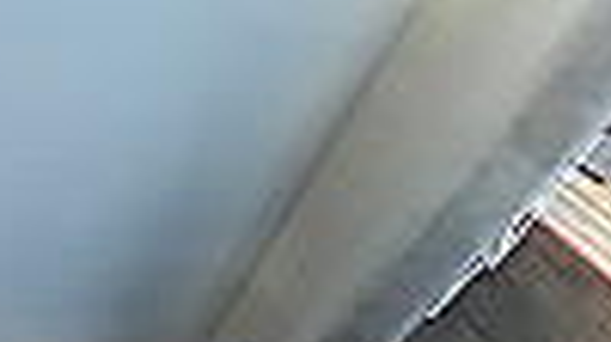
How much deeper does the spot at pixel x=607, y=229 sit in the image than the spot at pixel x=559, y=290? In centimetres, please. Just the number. 69
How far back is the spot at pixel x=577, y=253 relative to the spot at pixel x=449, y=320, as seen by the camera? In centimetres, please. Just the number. 77
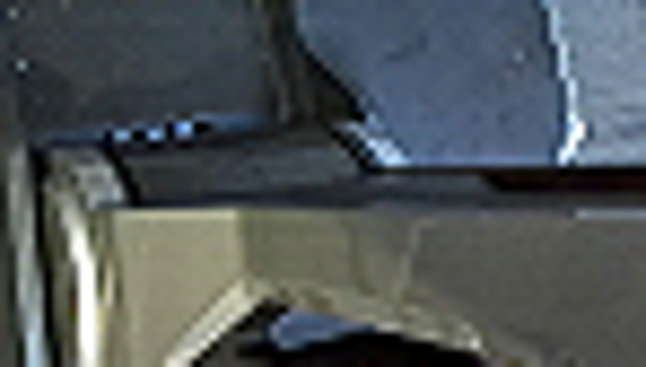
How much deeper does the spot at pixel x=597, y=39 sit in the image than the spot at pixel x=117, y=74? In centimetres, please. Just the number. 64
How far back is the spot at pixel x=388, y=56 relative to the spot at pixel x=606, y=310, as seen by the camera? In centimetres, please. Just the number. 38
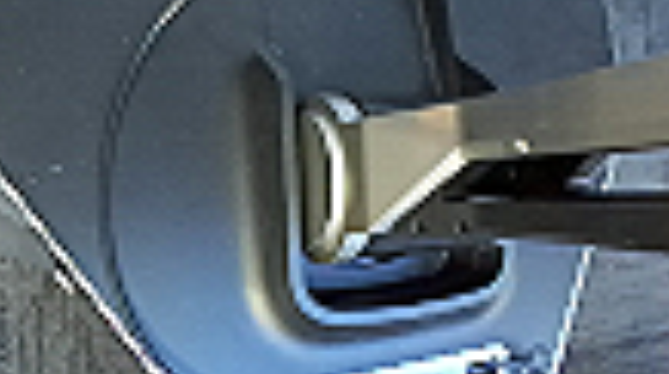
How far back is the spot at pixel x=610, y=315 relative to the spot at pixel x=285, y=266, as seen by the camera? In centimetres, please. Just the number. 65
